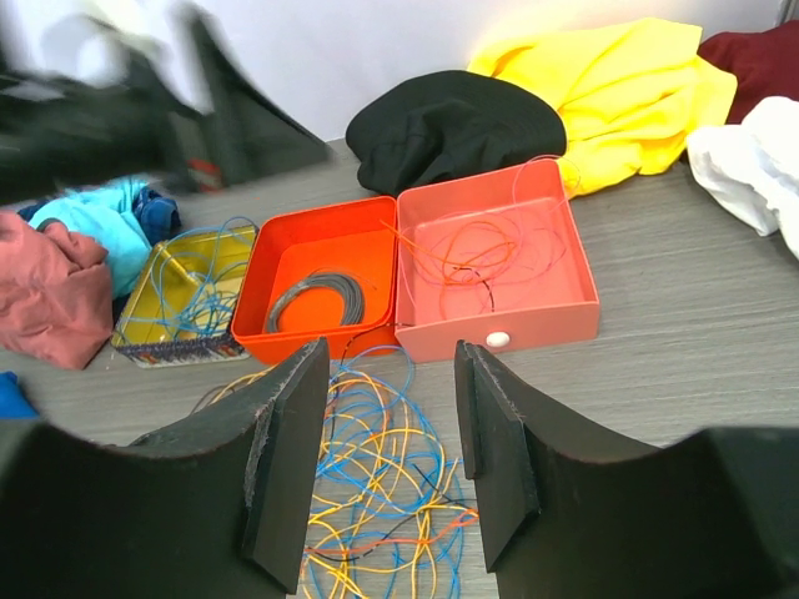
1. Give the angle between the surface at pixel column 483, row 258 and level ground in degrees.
approx. 1 degree
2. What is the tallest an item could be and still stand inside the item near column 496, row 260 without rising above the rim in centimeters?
approx. 6.3 cm
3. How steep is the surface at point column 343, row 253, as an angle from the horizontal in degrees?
approx. 1 degree
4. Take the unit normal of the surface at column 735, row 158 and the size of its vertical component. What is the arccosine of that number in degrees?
approx. 41 degrees
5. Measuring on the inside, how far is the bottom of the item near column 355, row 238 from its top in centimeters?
approx. 5.4 cm
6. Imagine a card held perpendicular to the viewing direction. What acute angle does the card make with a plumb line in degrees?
approx. 51 degrees
